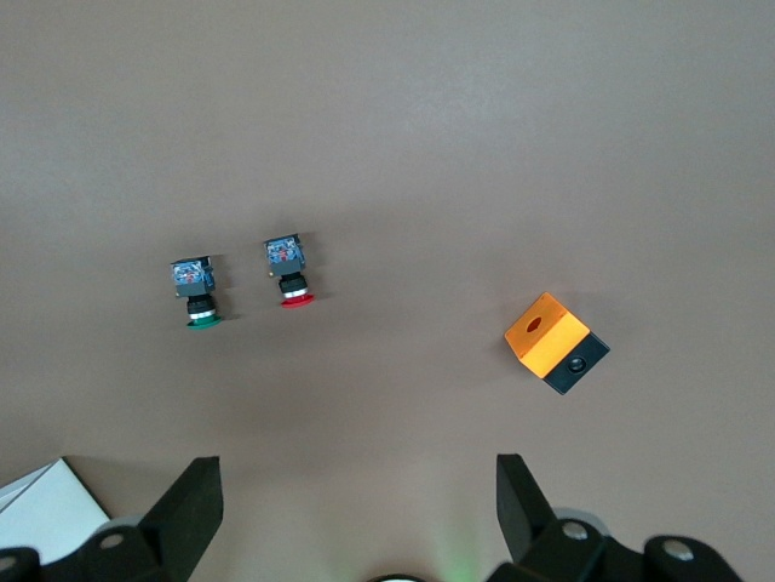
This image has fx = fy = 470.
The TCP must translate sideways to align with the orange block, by 17.6 centimetres right.
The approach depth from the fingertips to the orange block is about 31.6 centimetres.
